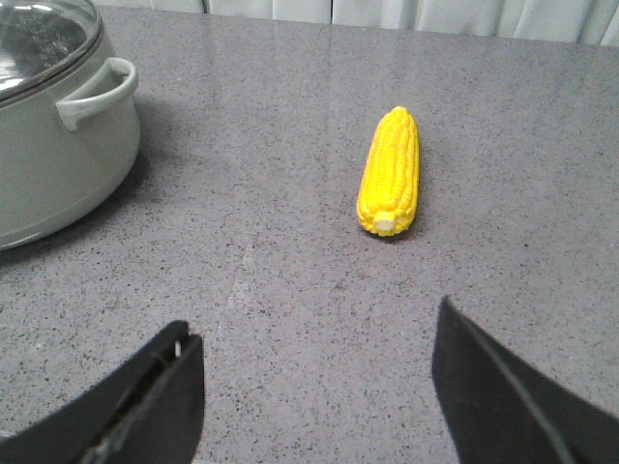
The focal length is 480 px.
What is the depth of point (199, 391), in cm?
11.2
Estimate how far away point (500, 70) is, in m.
0.632
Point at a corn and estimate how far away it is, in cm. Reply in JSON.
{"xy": [390, 183], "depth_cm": 39.8}
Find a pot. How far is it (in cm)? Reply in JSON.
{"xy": [70, 125], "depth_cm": 35.5}
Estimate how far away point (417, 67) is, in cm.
63.6
